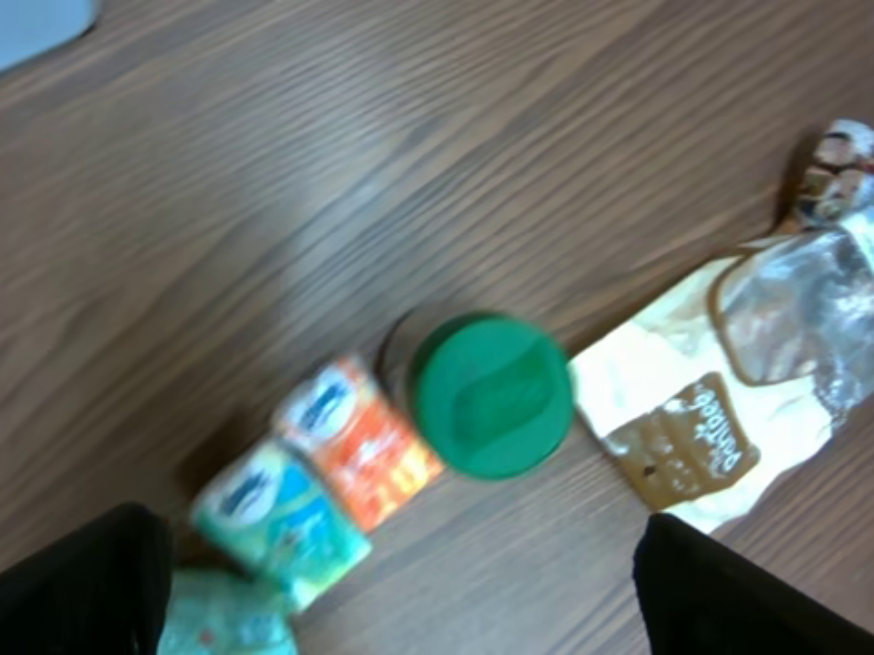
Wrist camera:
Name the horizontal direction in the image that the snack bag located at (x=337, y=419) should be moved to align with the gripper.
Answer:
right
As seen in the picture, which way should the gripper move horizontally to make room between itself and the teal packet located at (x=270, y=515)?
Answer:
right
